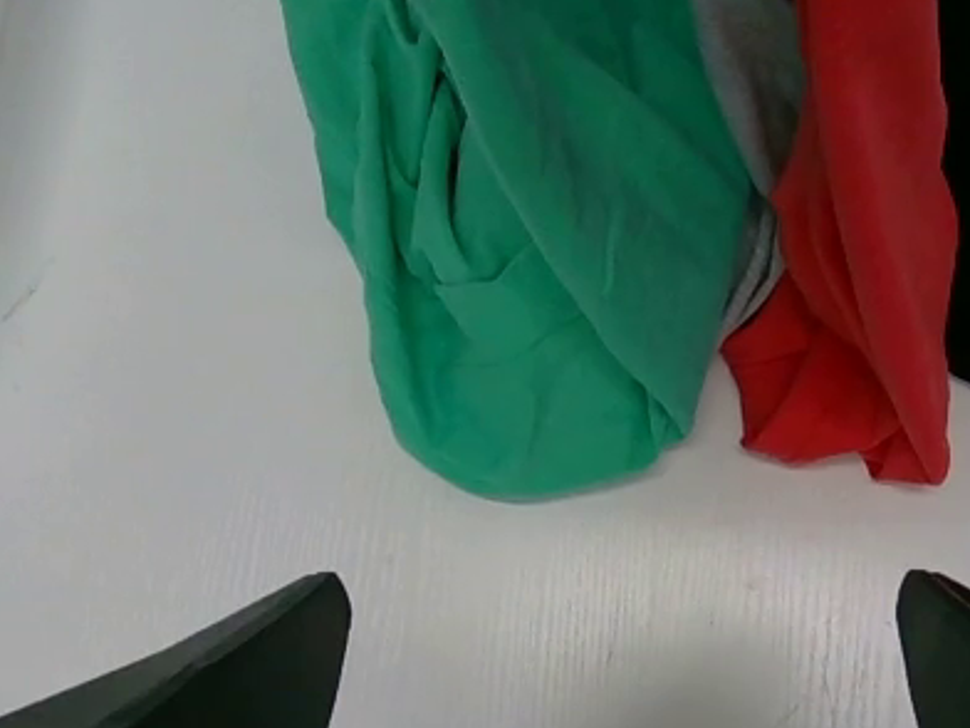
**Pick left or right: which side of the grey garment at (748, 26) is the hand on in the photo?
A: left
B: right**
A

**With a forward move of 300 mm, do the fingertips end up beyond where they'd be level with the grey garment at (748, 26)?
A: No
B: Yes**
B

